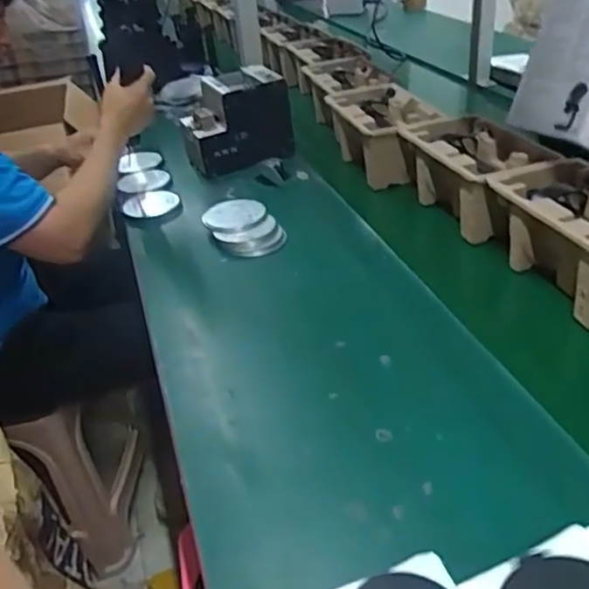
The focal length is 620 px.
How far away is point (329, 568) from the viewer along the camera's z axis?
1.616ft

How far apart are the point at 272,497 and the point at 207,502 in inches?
2.28

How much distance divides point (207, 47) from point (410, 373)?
1.433 metres

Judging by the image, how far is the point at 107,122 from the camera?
107.8 centimetres

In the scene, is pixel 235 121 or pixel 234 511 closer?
pixel 234 511

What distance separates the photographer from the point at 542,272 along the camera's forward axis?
0.814m

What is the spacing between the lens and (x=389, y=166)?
1.039m

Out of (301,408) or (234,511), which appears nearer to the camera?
(234,511)

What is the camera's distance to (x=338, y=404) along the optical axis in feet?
2.108

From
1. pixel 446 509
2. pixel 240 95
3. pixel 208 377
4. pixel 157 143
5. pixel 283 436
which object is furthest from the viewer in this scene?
pixel 157 143

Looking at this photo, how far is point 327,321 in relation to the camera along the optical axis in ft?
2.501

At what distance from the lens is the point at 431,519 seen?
1.697ft

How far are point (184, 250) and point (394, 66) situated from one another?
1153 millimetres

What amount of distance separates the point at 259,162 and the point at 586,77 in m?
0.561

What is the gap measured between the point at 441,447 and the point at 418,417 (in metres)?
0.041

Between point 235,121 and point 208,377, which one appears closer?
point 208,377

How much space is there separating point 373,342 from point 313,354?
71 mm

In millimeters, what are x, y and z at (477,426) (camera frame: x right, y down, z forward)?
(173, 125, 588)

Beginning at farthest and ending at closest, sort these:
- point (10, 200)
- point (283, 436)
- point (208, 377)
1. point (10, 200)
2. point (208, 377)
3. point (283, 436)

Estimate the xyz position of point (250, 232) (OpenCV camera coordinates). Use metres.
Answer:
(-0.066, -0.093, 0.925)

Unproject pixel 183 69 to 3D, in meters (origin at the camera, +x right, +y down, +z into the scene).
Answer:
(-0.298, -0.607, 1.674)

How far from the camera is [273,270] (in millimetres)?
887

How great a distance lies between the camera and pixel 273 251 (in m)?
0.908
